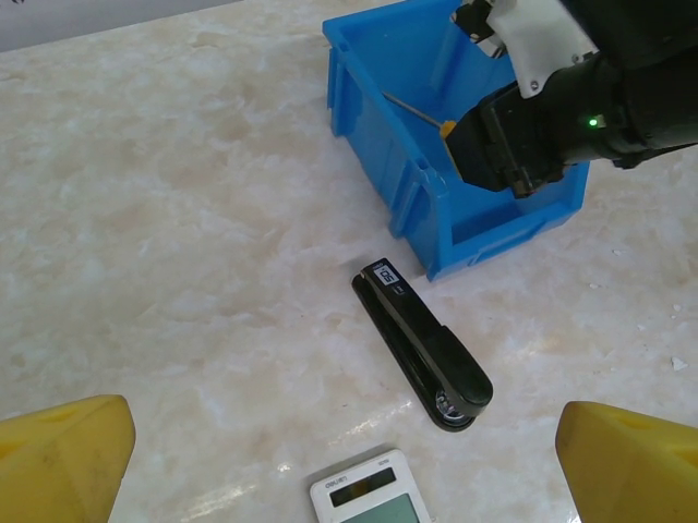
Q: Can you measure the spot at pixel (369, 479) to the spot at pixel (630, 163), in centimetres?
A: Approximately 27.8 cm
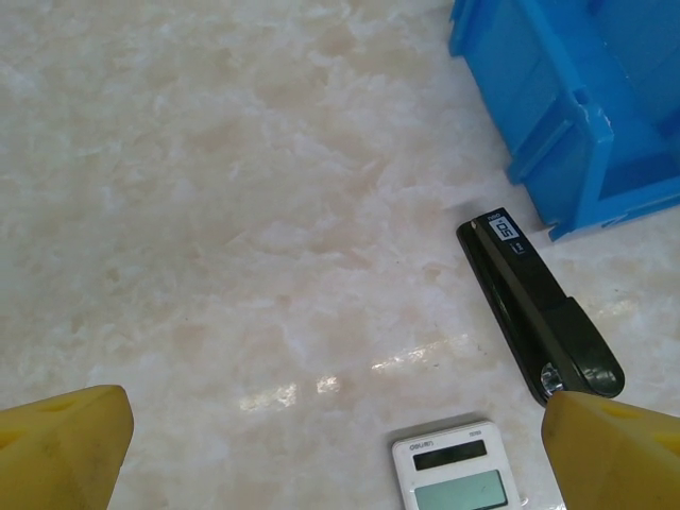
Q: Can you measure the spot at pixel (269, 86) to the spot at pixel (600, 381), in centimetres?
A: Approximately 35.6 cm
